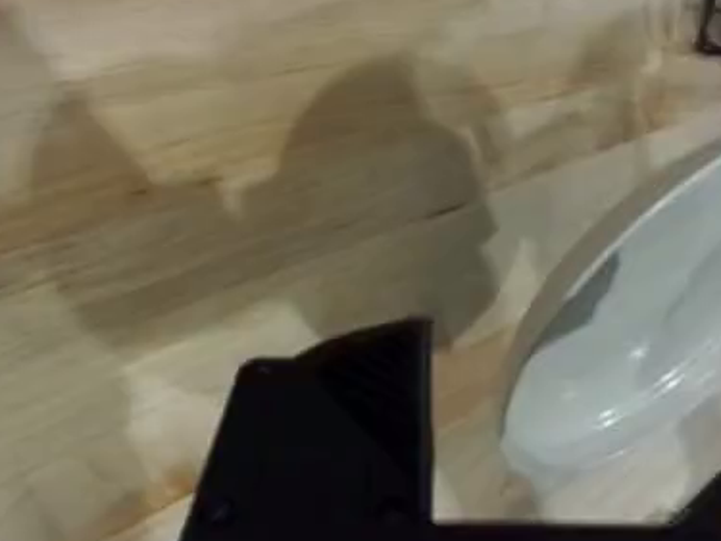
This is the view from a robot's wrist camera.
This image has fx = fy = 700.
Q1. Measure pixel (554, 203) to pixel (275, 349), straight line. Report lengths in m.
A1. approx. 0.225 m

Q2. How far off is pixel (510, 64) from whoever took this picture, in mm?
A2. approx. 421 mm

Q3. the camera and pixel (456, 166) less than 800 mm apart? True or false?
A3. true

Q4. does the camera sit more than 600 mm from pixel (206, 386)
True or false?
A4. false

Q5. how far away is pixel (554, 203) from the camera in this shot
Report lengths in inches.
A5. approx. 18.6 in

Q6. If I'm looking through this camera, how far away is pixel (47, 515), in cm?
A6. approx. 31.2 cm

